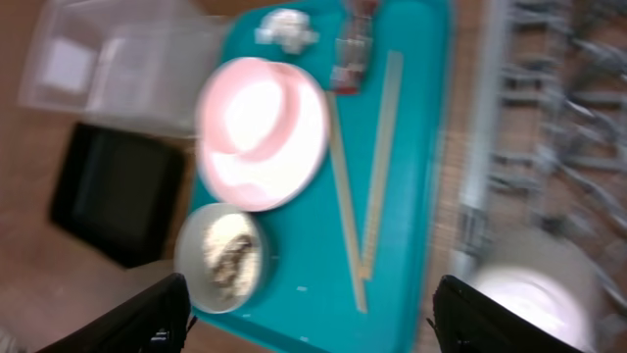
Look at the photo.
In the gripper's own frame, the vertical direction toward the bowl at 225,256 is down.
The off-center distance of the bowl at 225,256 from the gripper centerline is 10.1 centimeters to the left.
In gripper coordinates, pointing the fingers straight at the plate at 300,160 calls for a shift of 1.4 centimeters to the left and 6.6 centimeters down.
